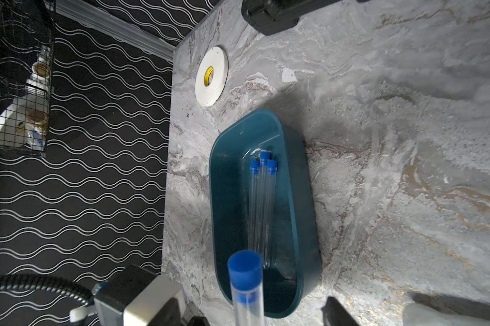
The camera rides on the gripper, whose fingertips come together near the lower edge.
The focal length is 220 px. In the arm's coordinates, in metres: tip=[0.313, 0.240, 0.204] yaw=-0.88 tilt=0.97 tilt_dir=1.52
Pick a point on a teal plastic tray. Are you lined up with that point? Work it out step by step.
Teal plastic tray: at (259, 132)
Spot straight below the gripper: (263, 307)
Offset right in the image: about -0.164 m
Offset up in the image: about 0.161 m
Image right, in the arm's axes = (cos(yaw), sin(yaw)) = (cos(-0.88), sin(-0.88)) = (0.637, -0.771)
Image up, in the arm's axes = (-sin(yaw), cos(yaw)) = (0.771, 0.637)
Move = offset right * image right + offset up * image up = -0.164 * (0.637, -0.771) + 0.161 * (0.771, 0.637) = (0.020, 0.229) m
Goal = tip + move = (0.313, 0.240) + (0.020, 0.229) = (0.333, 0.469) m
Distance to move = sqrt(0.020^2 + 0.229^2) = 0.230 m
Lined up (within 0.02 m)? 0.230 >= 0.02, so no
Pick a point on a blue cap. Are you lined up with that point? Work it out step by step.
Blue cap: at (246, 261)
Spot straight below the gripper: (263, 307)
Offset right in the image: about -0.003 m
Offset up in the image: about 0.020 m
Image right, in the arm's axes = (cos(yaw), sin(yaw)) = (cos(-0.88), sin(-0.88)) = (0.637, -0.771)
Image up, in the arm's axes = (-sin(yaw), cos(yaw)) = (0.771, 0.637)
Move = offset right * image right + offset up * image up = -0.003 * (0.637, -0.771) + 0.020 * (0.771, 0.637) = (0.014, 0.015) m
Goal = tip + move = (0.313, 0.240) + (0.014, 0.015) = (0.327, 0.255) m
Distance to move = sqrt(0.014^2 + 0.015^2) = 0.021 m
Lined up (within 0.02 m)? 0.021 >= 0.02, so no
